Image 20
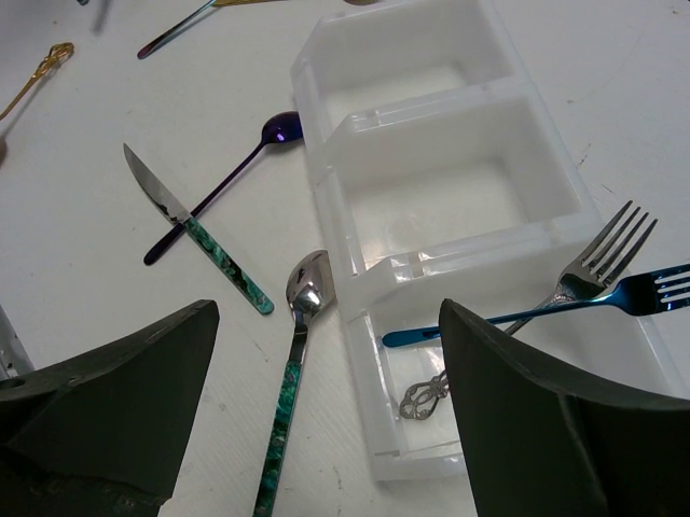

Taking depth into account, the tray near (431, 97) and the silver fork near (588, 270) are 16 cm apart.
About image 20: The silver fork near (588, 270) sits 26 cm from the camera.
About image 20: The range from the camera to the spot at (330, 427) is 31 cm.
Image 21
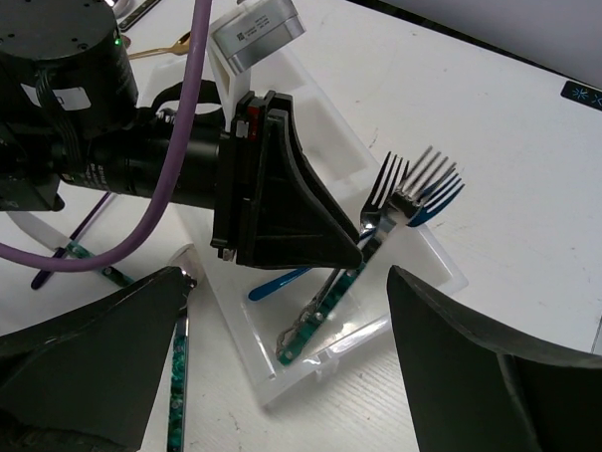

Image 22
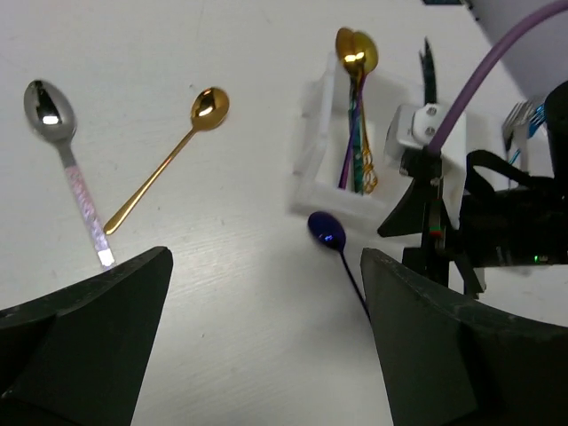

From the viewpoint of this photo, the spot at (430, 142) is 21 cm away.
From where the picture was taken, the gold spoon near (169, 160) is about 39 cm away.
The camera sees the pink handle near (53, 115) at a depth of 35 cm.
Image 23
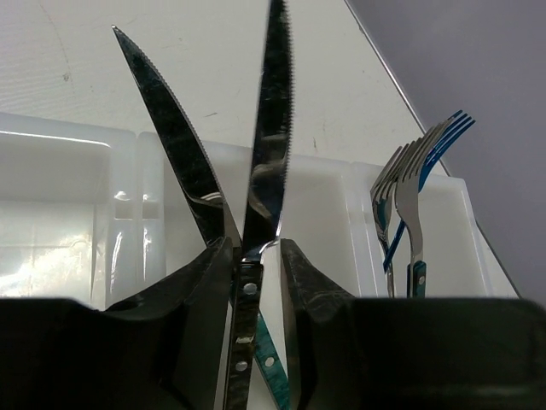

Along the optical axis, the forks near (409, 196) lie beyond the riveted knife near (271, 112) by 9 cm.
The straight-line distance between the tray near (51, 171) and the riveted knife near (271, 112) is 10 cm.
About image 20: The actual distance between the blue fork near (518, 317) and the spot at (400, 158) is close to 16 cm.
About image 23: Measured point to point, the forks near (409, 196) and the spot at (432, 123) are 29 cm apart.
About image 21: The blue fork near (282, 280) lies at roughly 37 cm from the camera.
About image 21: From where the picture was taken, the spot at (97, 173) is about 24 cm away.
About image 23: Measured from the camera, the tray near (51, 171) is 14 cm away.
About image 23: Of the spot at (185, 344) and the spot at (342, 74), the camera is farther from the spot at (342, 74).
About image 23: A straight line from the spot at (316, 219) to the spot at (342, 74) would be 21 cm long.
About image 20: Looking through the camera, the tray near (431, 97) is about 31 cm away.
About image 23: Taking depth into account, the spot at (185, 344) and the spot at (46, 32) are 23 cm apart.
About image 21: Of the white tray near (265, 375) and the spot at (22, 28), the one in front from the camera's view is the spot at (22, 28).
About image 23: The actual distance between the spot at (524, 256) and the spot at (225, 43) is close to 46 cm.
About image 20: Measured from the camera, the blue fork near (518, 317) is 28 cm away.
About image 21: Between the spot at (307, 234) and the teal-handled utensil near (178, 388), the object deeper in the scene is the teal-handled utensil near (178, 388).
